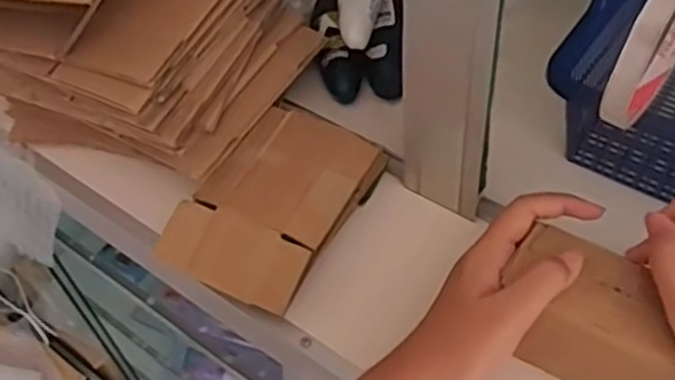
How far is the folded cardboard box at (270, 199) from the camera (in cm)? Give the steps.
Edge pixels: (326, 121), (212, 287)
True size: about 13.8 cm
Apparent size = sqrt((326 - 212)^2 + (287 - 121)^2) = 201 px
Focal length: about 710 px
Distance = focal length * true size / apparent size = 710 * 13.8 / 201 = 48.7 cm
